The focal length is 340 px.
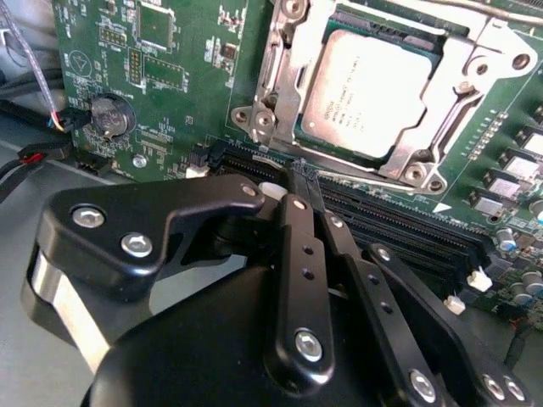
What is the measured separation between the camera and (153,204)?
0.286ft

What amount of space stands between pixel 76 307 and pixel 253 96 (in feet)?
0.366

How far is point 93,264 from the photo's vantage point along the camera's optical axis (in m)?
0.068

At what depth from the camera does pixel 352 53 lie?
0.122m

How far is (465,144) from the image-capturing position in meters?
0.138

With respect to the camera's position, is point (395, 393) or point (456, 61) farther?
point (456, 61)

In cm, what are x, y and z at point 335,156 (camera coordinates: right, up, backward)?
(2.9, 2.0, -15.1)

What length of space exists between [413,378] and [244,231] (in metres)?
0.064

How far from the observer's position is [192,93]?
157 millimetres

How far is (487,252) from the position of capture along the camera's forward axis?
15.1 cm

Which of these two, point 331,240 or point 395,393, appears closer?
point 395,393

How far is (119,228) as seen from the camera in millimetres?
75

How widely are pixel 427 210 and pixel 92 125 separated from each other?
0.182 meters

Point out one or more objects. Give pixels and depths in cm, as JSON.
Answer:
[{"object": "cpu cover", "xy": [284, 76], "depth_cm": 13.5}, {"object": "thin lever rod", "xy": [365, 178], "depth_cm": 15.7}, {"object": "coin battery", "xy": [111, 115], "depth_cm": 16.9}]

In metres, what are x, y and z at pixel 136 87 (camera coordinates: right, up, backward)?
(-0.066, 0.056, -0.164)

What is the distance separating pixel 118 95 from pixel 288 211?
11.6 cm

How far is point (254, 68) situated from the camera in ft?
0.468

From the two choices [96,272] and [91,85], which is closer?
[96,272]
